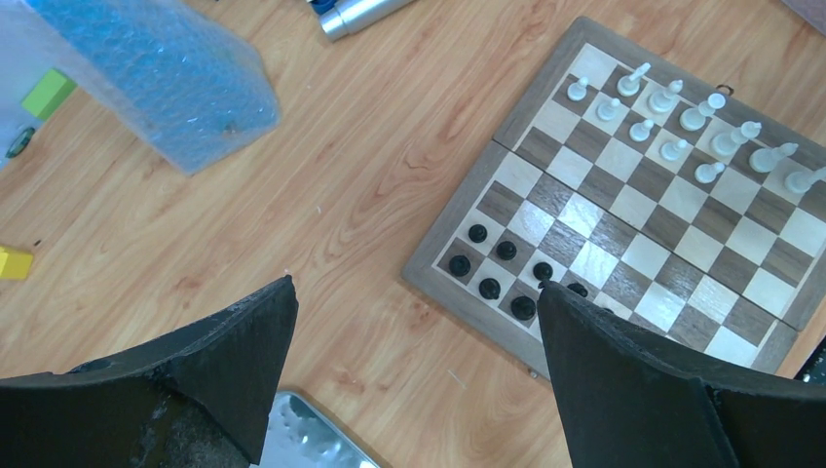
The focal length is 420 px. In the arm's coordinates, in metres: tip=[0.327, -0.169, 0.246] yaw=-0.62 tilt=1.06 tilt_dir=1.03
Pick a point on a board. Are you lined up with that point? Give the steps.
Board: pixel (693, 255)
Going straight down, the gripper lands at: (449, 300)
Gap right in the picture ≈ 0.199 m
Gap up in the picture ≈ 0.039 m
Picture right, in the arm's axes = (cos(yaw), sin(yaw)) = (cos(-0.62), sin(-0.62)) = (0.814, -0.581)
Picture up, in the arm's axes = (-sin(yaw), cos(yaw)) = (0.581, 0.814)
Move = gap right × picture right + gap up × picture up = 0.199 × (0.814, -0.581) + 0.039 × (0.581, 0.814) = (0.185, -0.084) m
Target = tip + move = (0.327, -0.169) + (0.185, -0.084) = (0.512, -0.253) m
Length of the move = √(0.185² + (-0.084)²) = 0.203 m
Lined up (within 0.02 m)? 0.203 ≥ 0.02, so no
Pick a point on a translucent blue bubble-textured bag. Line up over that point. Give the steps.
Translucent blue bubble-textured bag: pixel (170, 70)
Going straight down, the gripper lands at: (449, 300)
Gap right in the picture ≈ -0.191 m
Gap up in the picture ≈ 0.155 m
Picture right, in the arm's axes = (cos(yaw), sin(yaw)) = (cos(-0.62), sin(-0.62)) = (0.814, -0.581)
Picture up, in the arm's axes = (-sin(yaw), cos(yaw)) = (0.581, 0.814)
Move = gap right × picture right + gap up × picture up = -0.191 × (0.814, -0.581) + 0.155 × (0.581, 0.814) = (-0.065, 0.237) m
Target = tip + move = (0.327, -0.169) + (-0.065, 0.237) = (0.262, 0.068) m
Length of the move = √((-0.065)² + 0.237²) = 0.246 m
Lined up already (within 0.02 m)? 0.246 ≥ 0.02, so no
